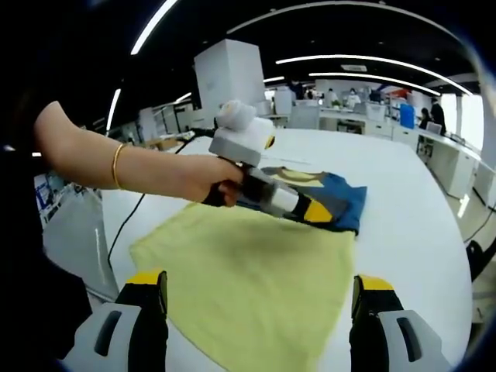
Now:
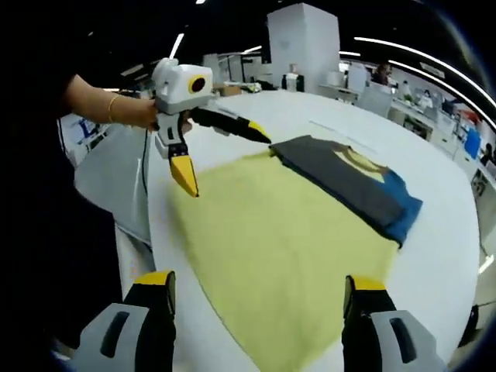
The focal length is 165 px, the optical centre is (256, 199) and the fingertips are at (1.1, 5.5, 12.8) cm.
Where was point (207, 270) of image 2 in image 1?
[181, 314]
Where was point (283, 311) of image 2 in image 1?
[261, 332]
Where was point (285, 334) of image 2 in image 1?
[273, 352]
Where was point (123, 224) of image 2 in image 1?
[94, 288]
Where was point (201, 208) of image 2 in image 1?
[162, 260]
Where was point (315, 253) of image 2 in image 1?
[275, 270]
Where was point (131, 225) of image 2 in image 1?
[102, 289]
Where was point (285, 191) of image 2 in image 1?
[232, 225]
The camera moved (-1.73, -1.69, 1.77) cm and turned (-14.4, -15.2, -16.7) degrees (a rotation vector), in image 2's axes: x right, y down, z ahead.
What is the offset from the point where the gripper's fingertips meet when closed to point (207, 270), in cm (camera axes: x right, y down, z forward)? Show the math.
In image 1: (181, 314)
Lens distortion: too large to triangulate
Depth by eye ~ 18.6 cm
Right of the camera ~ -6.2 cm
Down from the camera ~ 8.9 cm
Offset = (right, down, depth) - fingertips = (-6.2, 8.9, 18.6) - (1.1, 5.5, 12.8) = (-7.3, 3.4, 5.8) cm
Between the fingers? no
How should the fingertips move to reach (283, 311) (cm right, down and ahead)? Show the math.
In image 1: (261, 332)
Lens distortion: too large to triangulate
Depth by eye ~ 14.4 cm
Right of the camera ~ 2.8 cm
Down from the camera ~ 11.9 cm
Offset = (right, down, depth) - fingertips = (2.8, 11.9, 14.4) - (1.1, 5.5, 12.8) = (1.7, 6.4, 1.6) cm
Between the fingers? no
